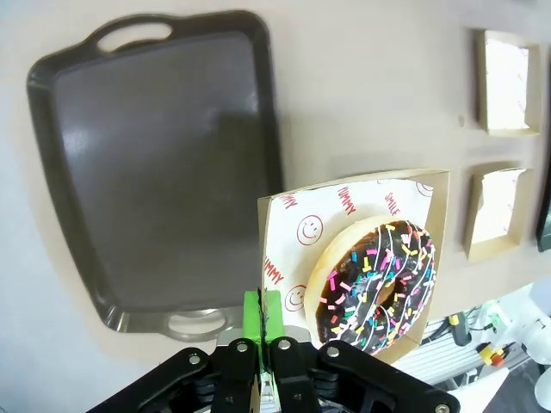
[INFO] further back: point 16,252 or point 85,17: Point 16,252
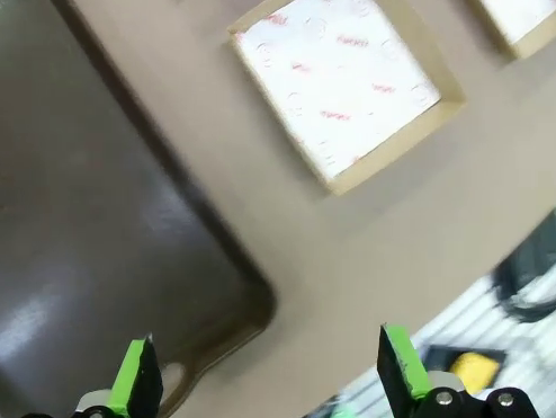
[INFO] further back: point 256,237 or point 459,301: Point 459,301
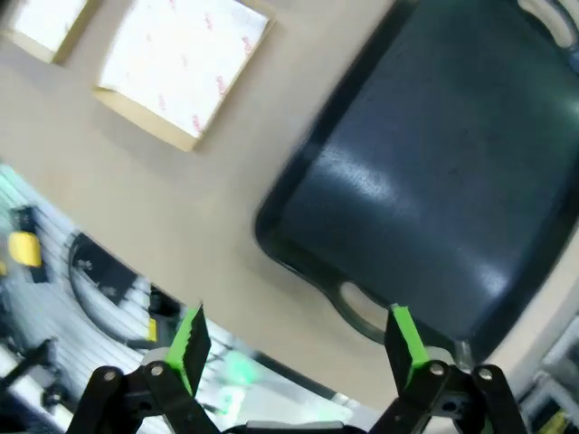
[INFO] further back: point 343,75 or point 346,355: Point 346,355
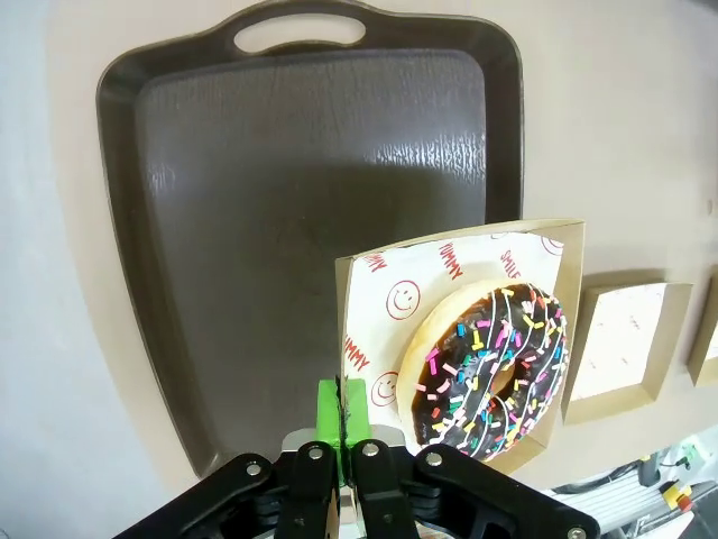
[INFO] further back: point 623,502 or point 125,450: Point 125,450
